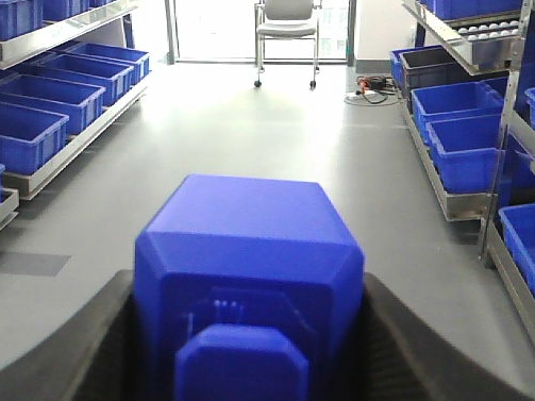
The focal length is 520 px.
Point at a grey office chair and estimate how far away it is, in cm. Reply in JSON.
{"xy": [287, 4], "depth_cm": 429.5}
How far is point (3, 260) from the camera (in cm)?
201.3
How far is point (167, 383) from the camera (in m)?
0.10
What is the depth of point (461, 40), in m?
1.79
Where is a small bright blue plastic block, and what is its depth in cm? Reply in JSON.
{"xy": [243, 244], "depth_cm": 9.9}
